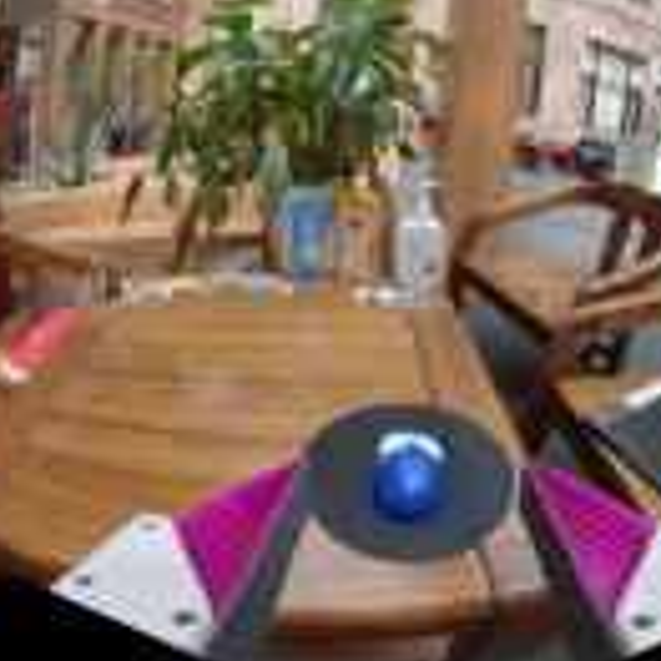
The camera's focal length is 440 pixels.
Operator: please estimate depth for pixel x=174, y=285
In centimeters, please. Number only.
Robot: 82.9
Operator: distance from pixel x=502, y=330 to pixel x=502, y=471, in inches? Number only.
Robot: 65.7
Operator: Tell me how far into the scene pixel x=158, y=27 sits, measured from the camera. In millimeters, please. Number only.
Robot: 5896
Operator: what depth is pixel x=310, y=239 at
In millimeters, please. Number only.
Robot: 790
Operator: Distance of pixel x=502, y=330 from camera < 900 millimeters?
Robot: Nope
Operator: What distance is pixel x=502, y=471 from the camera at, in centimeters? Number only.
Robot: 40.9
